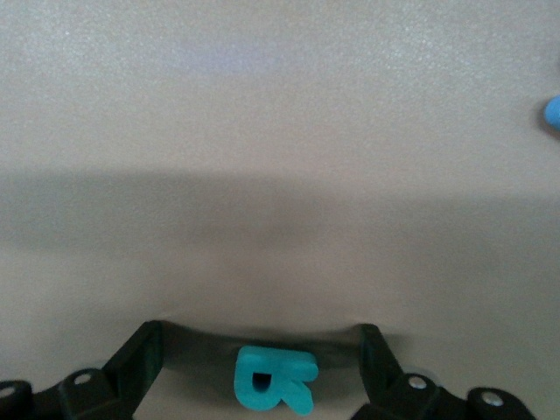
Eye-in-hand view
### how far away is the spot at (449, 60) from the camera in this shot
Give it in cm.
That's 11.6 cm.

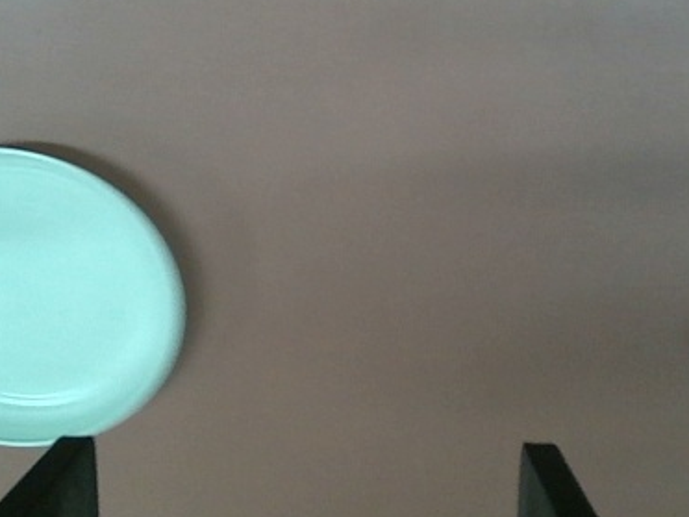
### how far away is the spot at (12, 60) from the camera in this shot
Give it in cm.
That's 41.1 cm.

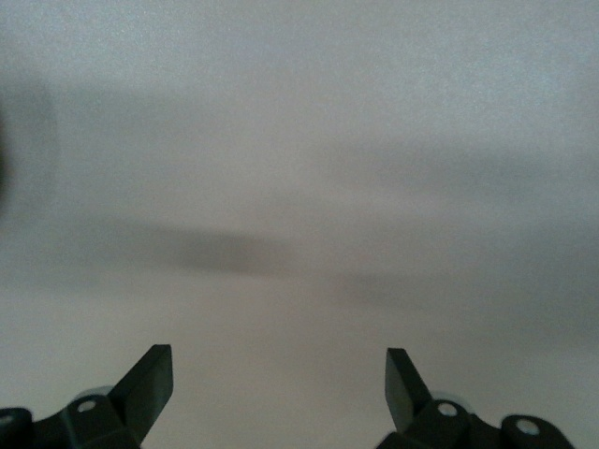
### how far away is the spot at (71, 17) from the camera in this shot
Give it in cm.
That's 21.5 cm.

